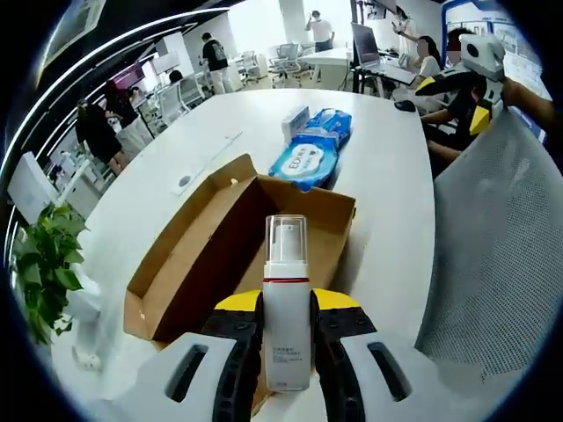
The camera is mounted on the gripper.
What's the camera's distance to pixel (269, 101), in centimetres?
It's roughly 70.7 centimetres from the lens.
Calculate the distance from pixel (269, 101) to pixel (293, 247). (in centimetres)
77.7 centimetres or so.
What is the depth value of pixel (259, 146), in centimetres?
Its depth is about 48.8 centimetres.
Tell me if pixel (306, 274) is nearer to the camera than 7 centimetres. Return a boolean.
False
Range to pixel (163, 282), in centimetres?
23.0 centimetres or so.
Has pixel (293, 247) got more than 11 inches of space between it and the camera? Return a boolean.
False
